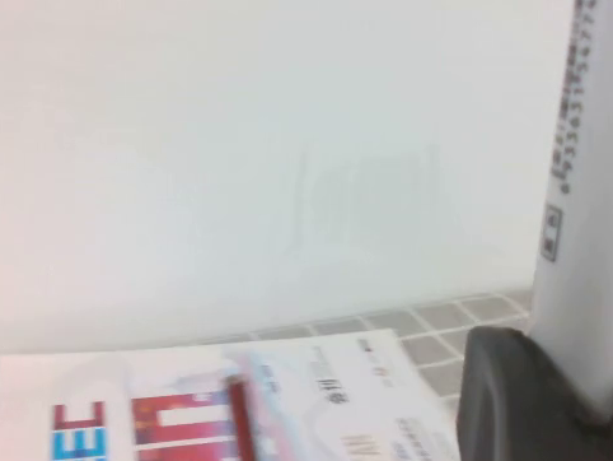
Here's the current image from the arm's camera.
Which has the larger distance to the camera, the surface at column 225, row 111 or the white barrel at column 609, row 162? -> The surface at column 225, row 111
Camera-to-surface at column 135, row 91 range? -> About 480mm
I want to know how far the white barrel at column 609, row 162 is from the surface at column 64, row 234. -> About 456mm
What's the z-distance of the surface at column 436, row 88 from the camera? -> About 569mm
What distance is the surface at column 200, row 45 from the camera at? -> About 483mm
